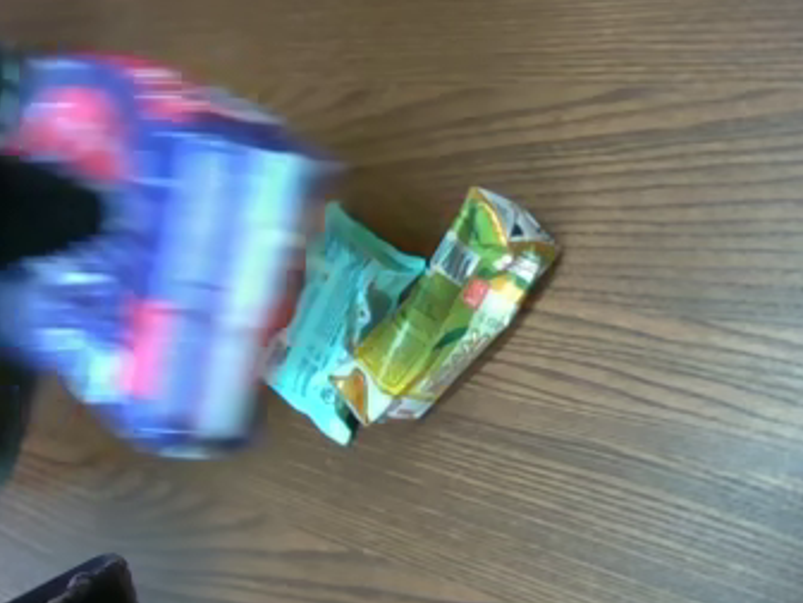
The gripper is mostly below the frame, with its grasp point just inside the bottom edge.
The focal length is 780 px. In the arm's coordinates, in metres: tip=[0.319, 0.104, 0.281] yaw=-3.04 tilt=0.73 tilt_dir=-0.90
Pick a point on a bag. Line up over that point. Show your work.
Bag: pixel (173, 297)
Going straight down, the gripper lands at: (784, 490)
Offset right in the picture ≈ -0.179 m
Offset up in the picture ≈ 0.069 m
Picture right, in the arm's axes = (cos(yaw), sin(yaw)) = (cos(-3.04), sin(-3.04)) = (-0.995, -0.101)
Picture up, in the arm's axes = (-sin(yaw), cos(yaw)) = (0.101, -0.995)
Move = offset right × picture right + offset up × picture up = -0.179 × (-0.995, -0.101) + 0.069 × (0.101, -0.995) = (0.185, -0.051) m
New position = tip + move = (0.319, 0.104) + (0.185, -0.051) = (0.504, 0.053) m
Distance to move = √(0.185² + (-0.051)²) = 0.192 m
Already lined up (within 0.02 m)? 0.192 ≥ 0.02, so no
